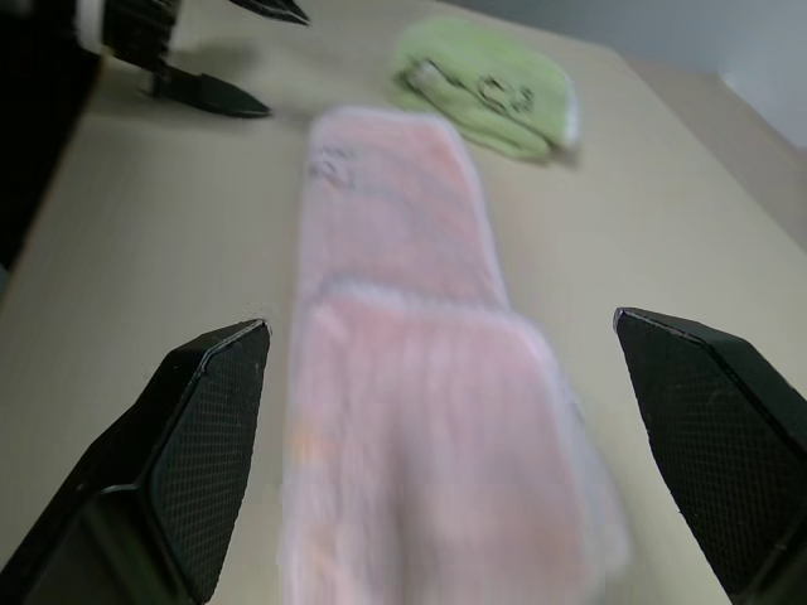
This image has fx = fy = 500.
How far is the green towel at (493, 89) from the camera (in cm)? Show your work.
True size ≈ 16.8 cm
Edges: (397, 45), (578, 129)
Apparent size = √((578 − 397)² + (129 − 45)²) = 200 px
Depth = focal length × true size / apparent size = 500 × 16.8 / 200 = 42.0 cm
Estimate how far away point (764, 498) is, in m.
0.061
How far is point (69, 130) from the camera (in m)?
0.305
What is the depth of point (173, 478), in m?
0.060
